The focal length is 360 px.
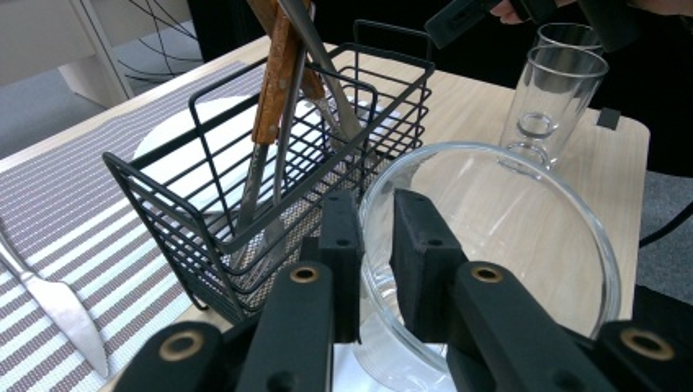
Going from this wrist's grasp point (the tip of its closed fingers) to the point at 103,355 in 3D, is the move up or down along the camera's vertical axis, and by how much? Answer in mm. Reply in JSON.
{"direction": "down", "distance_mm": 98}

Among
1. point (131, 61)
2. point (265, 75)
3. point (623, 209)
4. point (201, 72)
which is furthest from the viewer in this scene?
point (131, 61)

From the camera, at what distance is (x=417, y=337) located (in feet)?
0.27

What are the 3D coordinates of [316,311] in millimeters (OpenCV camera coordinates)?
(-5, 20, 62)

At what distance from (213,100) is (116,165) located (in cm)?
32.1

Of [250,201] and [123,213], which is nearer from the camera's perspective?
[250,201]

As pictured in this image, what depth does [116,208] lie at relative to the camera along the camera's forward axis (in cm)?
33.6

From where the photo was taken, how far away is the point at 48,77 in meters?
2.02

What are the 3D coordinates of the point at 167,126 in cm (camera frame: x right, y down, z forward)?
(-20.5, -8.1, 40.5)

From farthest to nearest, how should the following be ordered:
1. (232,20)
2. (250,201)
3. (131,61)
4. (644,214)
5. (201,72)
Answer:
(131,61), (232,20), (644,214), (201,72), (250,201)

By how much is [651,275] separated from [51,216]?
1331 mm

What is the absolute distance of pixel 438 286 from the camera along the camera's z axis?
0.08 meters

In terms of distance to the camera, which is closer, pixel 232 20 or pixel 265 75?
pixel 265 75

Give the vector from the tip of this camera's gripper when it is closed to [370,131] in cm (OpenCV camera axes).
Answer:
(0.4, -4.4, 8.7)

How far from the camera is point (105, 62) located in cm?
148.2

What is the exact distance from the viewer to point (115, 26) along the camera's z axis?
147.0 cm

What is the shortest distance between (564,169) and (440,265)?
0.36m

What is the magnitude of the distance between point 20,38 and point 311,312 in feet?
5.73

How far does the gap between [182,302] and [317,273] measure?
233 mm

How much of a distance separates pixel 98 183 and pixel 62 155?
8.3cm

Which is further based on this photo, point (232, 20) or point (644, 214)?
point (232, 20)

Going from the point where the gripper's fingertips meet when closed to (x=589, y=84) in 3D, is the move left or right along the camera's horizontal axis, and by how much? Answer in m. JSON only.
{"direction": "right", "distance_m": 0.188}

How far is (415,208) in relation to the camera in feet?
0.32

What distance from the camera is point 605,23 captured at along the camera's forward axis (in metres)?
0.27

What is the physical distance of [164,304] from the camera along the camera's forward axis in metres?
0.26

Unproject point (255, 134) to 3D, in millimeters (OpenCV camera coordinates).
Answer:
(-53, -36, 208)

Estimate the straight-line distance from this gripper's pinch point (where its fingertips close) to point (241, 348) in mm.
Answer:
59
